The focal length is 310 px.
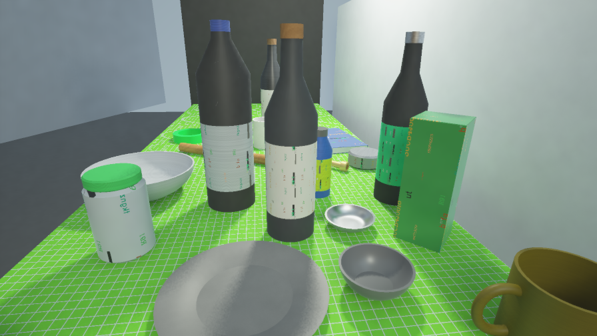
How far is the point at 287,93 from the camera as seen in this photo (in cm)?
40.1

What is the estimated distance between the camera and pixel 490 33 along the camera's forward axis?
558 millimetres

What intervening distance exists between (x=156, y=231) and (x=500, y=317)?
0.464 metres

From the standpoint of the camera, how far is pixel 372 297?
338mm

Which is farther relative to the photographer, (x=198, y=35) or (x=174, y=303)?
(x=198, y=35)

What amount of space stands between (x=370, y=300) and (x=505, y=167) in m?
0.358

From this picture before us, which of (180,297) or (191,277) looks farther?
(191,277)

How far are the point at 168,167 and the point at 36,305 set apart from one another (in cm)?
37.0

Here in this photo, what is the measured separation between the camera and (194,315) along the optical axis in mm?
329

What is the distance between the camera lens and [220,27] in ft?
1.535

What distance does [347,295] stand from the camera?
1.201 ft

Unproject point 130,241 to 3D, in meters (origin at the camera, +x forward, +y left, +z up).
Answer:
(0.404, 0.220, -0.096)

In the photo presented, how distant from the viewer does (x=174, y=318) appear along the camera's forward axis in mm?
318

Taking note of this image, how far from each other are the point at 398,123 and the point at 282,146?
0.230 metres

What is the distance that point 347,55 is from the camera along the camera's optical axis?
1.417m

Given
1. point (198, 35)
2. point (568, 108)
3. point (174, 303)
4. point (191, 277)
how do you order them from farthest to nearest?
1. point (198, 35)
2. point (568, 108)
3. point (191, 277)
4. point (174, 303)

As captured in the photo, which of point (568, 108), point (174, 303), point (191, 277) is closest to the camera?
point (174, 303)

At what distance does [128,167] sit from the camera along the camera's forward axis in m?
0.415

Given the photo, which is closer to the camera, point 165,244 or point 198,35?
point 165,244

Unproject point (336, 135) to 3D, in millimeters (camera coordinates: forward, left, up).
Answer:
(988, -122, 105)

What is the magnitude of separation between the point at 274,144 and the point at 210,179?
17.6cm

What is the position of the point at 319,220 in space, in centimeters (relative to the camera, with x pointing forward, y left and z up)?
(52.7, -3.6, -8.9)

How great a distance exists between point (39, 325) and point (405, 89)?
57.1cm
